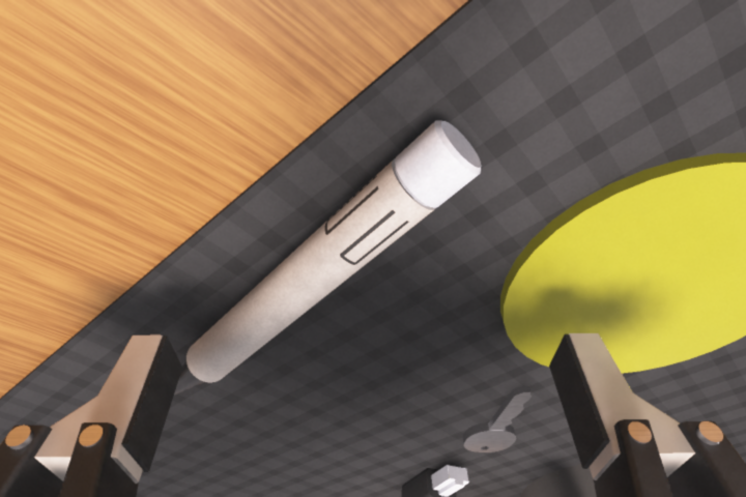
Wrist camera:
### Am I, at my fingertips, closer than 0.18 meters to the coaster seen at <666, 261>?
Yes

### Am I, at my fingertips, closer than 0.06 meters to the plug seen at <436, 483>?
No

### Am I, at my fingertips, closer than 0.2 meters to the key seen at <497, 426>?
Yes

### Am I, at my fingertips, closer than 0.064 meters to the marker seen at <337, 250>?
Yes

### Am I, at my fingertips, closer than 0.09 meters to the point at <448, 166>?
Yes

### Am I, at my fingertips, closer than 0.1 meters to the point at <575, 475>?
No

